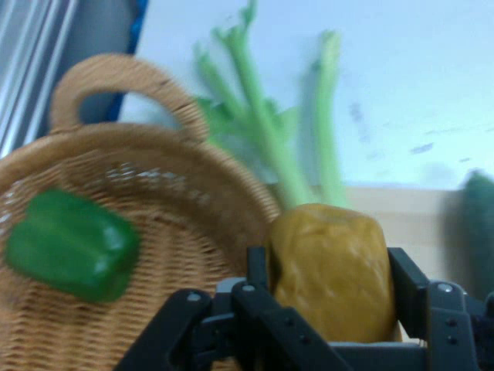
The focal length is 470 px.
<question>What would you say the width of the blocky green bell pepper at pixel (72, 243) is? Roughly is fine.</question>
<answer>0.08 meters</answer>
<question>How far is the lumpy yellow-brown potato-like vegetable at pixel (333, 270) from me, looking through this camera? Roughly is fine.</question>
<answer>0.16 meters</answer>
